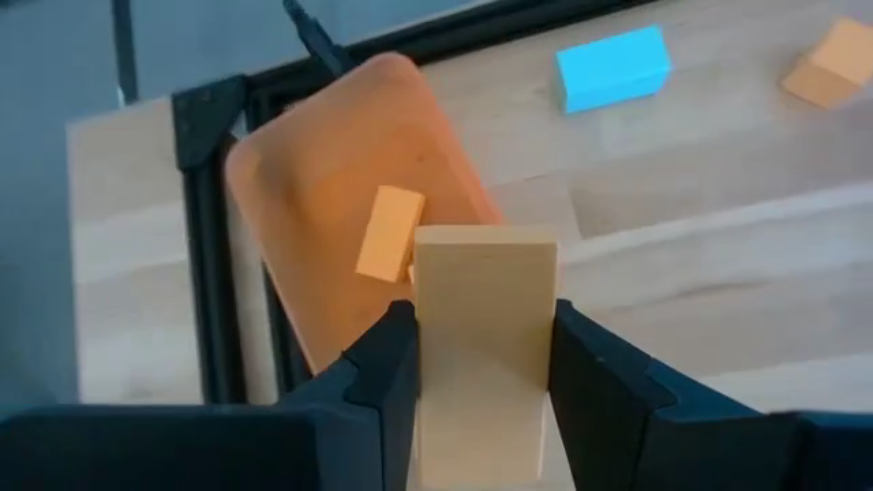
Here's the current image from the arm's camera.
Would the pale wooden block at pixel 484,347 need a longer hook than the orange block at pixel 389,232 to pull it in to the camera?
no
If two balls were rolled at equal speed straight from the camera, one to the orange block at pixel 389,232 and one to the pale wooden block at pixel 484,347, which object would be hit later, the pale wooden block at pixel 484,347 or the orange block at pixel 389,232?
the orange block
